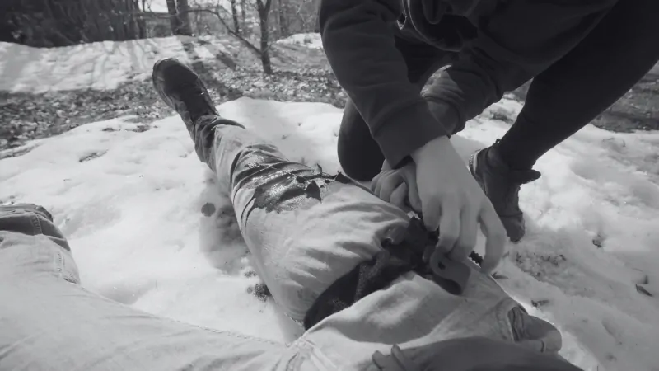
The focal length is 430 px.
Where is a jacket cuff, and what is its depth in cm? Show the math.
Position in the image: (407, 133)
Endpoints: (382, 151), (432, 115)
Apparent span = √((432 − 382)² + (151 − 115)²) = 62 px
Real span ≈ 8.4 cm
Depth = focal length × real span ÷ apparent span = 430 × 8.4 ÷ 62 = 58.3 cm
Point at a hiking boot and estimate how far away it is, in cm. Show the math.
Position in the image: (189, 102)
Endpoints: (162, 59), (210, 152)
Apparent span = √((210 − 162)² + (152 − 59)²) = 105 px
Real span ≈ 28.4 cm
Depth = focal length × real span ÷ apparent span = 430 × 28.4 ÷ 105 = 116.3 cm
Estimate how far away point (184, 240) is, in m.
0.937
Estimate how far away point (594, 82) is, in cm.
75.0
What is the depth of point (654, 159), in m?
1.266
